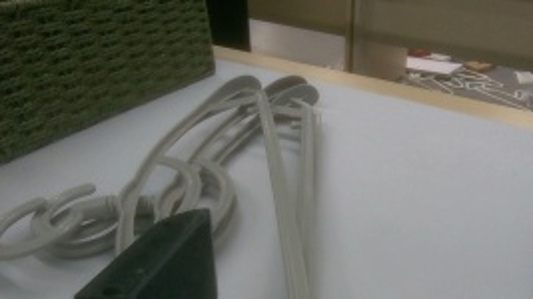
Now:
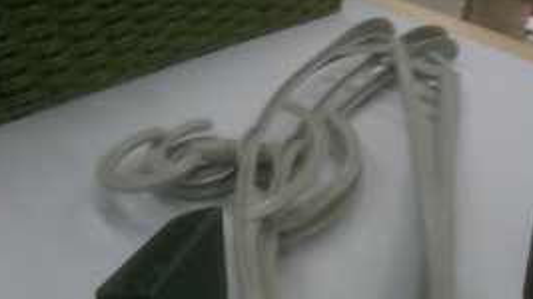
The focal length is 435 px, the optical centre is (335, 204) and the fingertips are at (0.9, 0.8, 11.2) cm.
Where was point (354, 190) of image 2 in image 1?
[229, 222]
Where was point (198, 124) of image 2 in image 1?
[81, 190]
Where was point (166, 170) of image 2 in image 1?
[50, 232]
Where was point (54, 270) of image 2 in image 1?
out of view
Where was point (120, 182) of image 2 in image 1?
[4, 251]
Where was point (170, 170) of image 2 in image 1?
[54, 232]
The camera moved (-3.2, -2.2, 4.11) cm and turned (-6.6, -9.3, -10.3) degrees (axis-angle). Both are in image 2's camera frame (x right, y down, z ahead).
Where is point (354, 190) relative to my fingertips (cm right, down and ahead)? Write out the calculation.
In image 1: (229, 222)
Lens distortion: small
With the camera's turn undone = (229, 222) rotated by (6.6, 9.3, 10.3) degrees = (304, 160)
Disparity in x = 304 - 354 = -50 px
Pixels from centre = 304 - 335 = -31 px
Depth = (focal length × move right - pixels from centre × move ahead) / disparity = (435 × (-3.2) - (-31) × 4.11) / (-50) = (-1392 - (-127.41)) / (-50) = -1264.59 / (-50) = 25.3 cm
Right of the camera = (x - centre x) × depth / focal length = (354 - 335) × 25.3 / 435 = 1.1 cm
Down from the camera = (y - centre y) × depth / focal length = (190 - 204) × 25.3 / 435 = -0.8 cm
Offset = (right, down, depth) - fingertips = (1.1, -0.8, 25.3) - (0.9, 0.8, 11.2) = (0.2, -1.6, 14.1) cm
Is that point where the fingertips would close? no
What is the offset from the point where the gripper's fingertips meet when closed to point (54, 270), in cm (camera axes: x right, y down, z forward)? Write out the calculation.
In image 1: out of view, so can't triangulate
Depth by eye ≈ 22.0 cm
Right of the camera ≈ -14.4 cm
Down from the camera ≈ 3.3 cm
Offset = (right, down, depth) - fingertips = (-14.4, 3.3, 22.0) - (0.9, 0.8, 11.2) = (-15.3, 2.5, 10.8) cm
Is that point where the fingertips would close? no
